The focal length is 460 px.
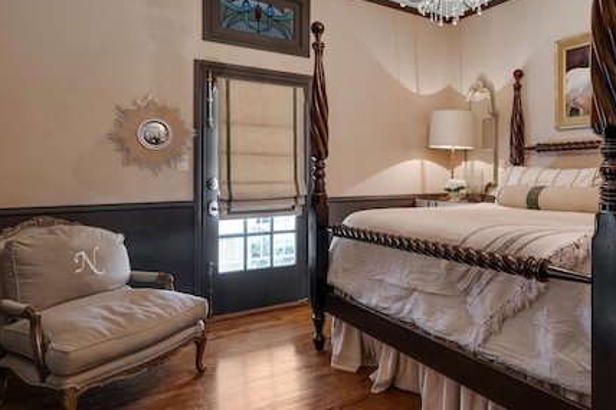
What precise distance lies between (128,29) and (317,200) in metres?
1.82

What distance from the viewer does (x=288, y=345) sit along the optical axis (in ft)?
10.2

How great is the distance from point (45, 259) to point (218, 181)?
1438 mm

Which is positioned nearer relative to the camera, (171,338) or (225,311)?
(171,338)

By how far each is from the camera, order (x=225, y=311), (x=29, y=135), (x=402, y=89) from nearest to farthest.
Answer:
(x=29, y=135) → (x=225, y=311) → (x=402, y=89)

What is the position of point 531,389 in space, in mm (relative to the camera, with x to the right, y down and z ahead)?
(775, 639, 1500)

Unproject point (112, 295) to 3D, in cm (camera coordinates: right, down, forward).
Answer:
(-102, 48, 259)

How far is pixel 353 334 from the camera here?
2.69 metres

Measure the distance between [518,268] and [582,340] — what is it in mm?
291

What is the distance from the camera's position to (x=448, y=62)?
4751mm

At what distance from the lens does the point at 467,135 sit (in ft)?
14.0

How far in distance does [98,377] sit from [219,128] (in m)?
2.05

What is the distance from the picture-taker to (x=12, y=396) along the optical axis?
8.37 ft

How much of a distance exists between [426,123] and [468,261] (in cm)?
327

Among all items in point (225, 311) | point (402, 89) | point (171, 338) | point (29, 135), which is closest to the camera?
point (171, 338)

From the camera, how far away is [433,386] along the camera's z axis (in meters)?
2.08

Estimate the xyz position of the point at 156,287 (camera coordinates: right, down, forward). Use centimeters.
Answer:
(-109, 60, 353)

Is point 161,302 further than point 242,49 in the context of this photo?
No

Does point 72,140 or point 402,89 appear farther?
point 402,89

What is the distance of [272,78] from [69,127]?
153cm

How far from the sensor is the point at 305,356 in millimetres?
2903

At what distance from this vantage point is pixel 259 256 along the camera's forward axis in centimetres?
395

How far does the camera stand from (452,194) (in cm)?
426
